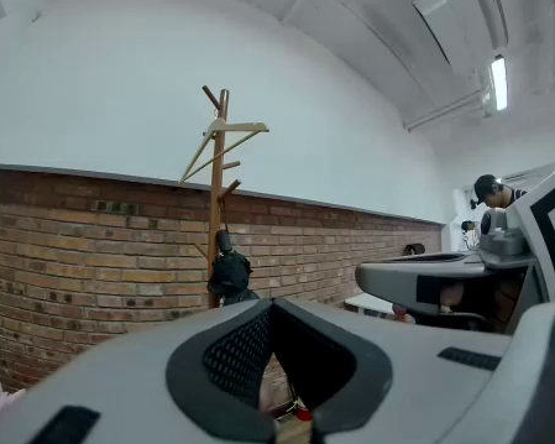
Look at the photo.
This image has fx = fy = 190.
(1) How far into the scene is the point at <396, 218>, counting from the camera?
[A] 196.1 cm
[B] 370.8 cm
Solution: A
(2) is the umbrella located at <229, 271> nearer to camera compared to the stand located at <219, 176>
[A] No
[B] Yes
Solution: B
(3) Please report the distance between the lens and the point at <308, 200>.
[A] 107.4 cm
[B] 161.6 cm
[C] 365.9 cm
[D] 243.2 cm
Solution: A
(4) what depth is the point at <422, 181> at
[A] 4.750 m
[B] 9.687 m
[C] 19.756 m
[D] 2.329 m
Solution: D
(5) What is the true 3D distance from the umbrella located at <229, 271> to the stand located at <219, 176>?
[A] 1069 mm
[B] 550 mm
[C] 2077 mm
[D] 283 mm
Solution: D
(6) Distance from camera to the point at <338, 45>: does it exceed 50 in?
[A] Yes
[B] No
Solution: A
